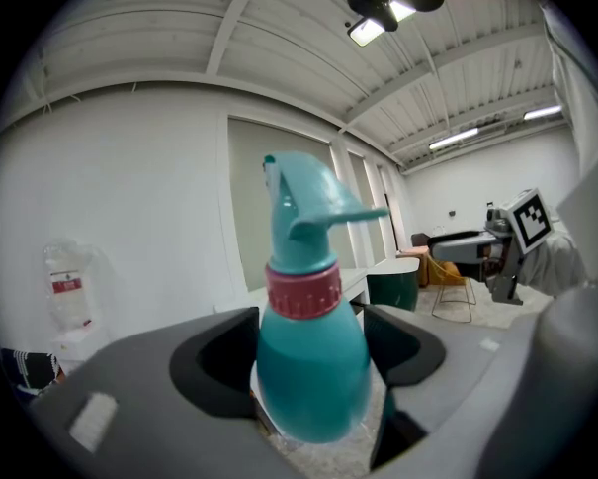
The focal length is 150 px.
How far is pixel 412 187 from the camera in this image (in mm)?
3609

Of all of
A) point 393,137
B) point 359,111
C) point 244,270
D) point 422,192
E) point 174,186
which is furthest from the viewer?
point 422,192

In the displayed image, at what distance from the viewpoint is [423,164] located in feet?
10.278

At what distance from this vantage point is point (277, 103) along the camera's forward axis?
139.0cm

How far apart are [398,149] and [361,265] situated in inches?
112.56

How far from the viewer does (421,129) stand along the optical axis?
208.3 centimetres

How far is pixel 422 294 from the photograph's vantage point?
1.648m

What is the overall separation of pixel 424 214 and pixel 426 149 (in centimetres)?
181.2

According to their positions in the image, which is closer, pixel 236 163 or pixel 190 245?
pixel 190 245

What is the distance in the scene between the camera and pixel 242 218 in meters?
1.209

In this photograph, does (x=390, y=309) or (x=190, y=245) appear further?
(x=190, y=245)

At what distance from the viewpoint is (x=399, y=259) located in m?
1.947

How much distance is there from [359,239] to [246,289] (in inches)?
61.98

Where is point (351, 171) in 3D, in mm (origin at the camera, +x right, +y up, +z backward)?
(777, 1017, -2031)

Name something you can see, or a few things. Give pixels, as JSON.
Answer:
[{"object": "teal spray bottle", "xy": [312, 365]}]

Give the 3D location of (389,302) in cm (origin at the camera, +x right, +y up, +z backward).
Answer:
(88.1, -62.2, -125.4)

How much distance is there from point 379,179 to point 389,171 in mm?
896

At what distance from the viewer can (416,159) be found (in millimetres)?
3326
